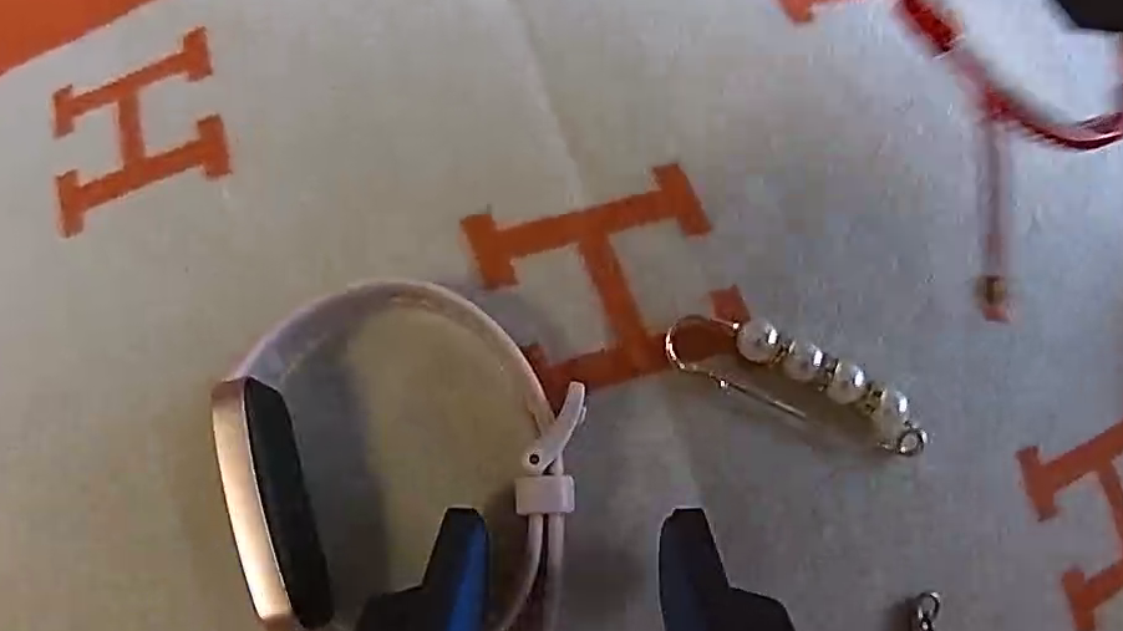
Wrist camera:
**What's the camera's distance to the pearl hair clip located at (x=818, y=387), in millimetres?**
Its depth is about 138 millimeters.

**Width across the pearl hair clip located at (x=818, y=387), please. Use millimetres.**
About 14 millimeters, judging by the image.

